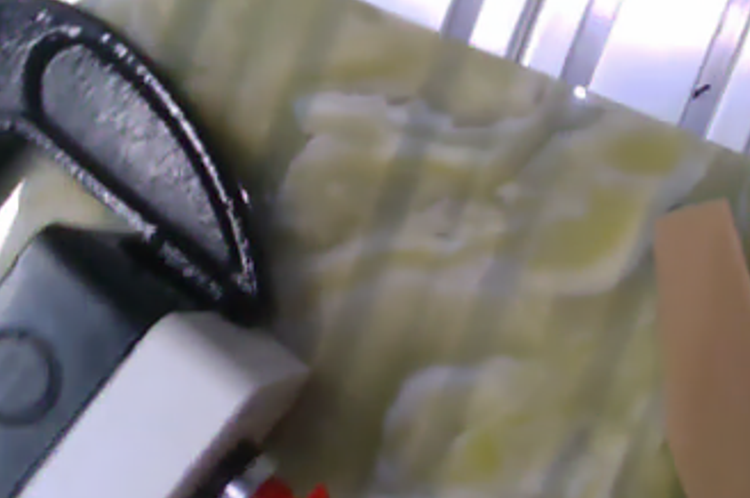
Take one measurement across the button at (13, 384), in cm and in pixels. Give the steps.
Physical size ≈ 2.3 cm
Edge pixels: (13, 332), (13, 423)
Apparent size = 423 - 332 = 91 px
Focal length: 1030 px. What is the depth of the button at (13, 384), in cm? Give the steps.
Depth = focal length · physical size / apparent size = 1030 · 2.3 / 91 = 26.0 cm
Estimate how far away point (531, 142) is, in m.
0.321
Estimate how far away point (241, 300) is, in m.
0.304
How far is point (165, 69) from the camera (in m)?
0.324
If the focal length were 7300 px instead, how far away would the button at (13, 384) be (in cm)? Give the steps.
Depth = focal length · physical size / apparent size = 7300 · 2.3 / 91 = 184.5 cm
